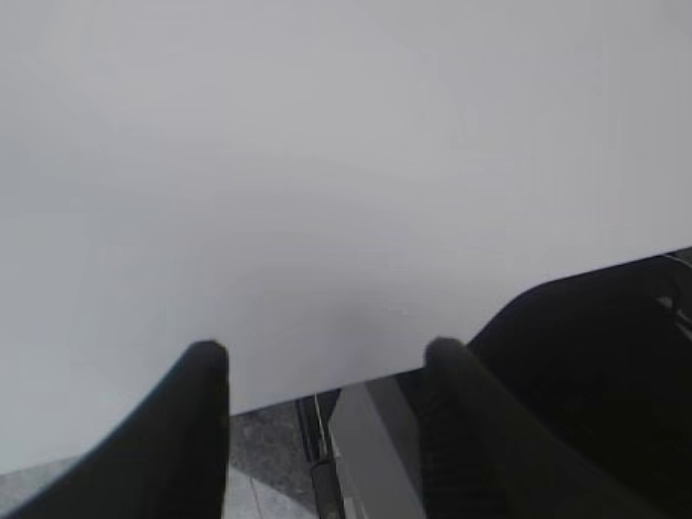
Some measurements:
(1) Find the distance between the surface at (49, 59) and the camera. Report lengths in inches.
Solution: ~11.7 in
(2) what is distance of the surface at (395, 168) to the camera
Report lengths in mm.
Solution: ~322 mm
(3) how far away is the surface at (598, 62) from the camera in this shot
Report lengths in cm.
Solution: ~32.5 cm
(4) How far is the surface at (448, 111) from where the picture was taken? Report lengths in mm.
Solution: ~321 mm
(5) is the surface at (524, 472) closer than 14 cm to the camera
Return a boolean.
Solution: true
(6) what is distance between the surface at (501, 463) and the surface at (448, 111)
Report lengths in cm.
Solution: ~25.3 cm
